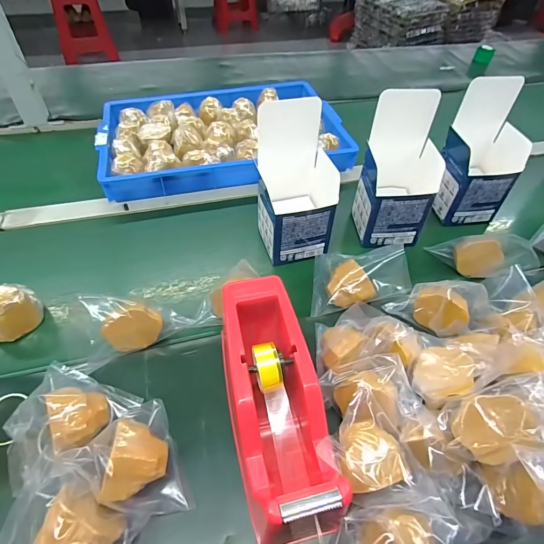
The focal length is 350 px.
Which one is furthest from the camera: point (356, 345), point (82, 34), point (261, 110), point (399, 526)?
point (82, 34)

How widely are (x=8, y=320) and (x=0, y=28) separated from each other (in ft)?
1.579

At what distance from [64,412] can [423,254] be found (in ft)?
1.536

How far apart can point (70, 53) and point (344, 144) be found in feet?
7.229

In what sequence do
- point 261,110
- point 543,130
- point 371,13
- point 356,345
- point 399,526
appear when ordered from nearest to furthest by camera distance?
point 399,526 → point 356,345 → point 261,110 → point 543,130 → point 371,13

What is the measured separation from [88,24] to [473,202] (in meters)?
2.446

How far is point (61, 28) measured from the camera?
2.012 m

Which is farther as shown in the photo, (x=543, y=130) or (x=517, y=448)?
(x=543, y=130)

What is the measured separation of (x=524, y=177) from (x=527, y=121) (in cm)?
31.3

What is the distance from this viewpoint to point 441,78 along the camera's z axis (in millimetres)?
919

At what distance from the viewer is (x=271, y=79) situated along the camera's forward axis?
32.27 inches

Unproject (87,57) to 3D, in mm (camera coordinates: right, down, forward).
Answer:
(-1077, -1251, 2034)

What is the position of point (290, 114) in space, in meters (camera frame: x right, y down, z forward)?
(0.022, -0.185, 0.411)

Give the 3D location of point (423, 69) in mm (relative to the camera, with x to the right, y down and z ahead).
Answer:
(407, -547, 940)

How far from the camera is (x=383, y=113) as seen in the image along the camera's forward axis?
436 mm

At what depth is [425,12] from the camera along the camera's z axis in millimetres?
1679

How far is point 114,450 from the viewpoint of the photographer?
272 mm

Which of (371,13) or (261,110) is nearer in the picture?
(261,110)

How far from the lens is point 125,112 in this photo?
626mm

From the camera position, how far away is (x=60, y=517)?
9.31 inches

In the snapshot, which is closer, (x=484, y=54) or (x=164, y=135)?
(x=164, y=135)

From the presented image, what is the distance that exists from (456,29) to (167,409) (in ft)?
7.471

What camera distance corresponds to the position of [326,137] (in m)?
0.584
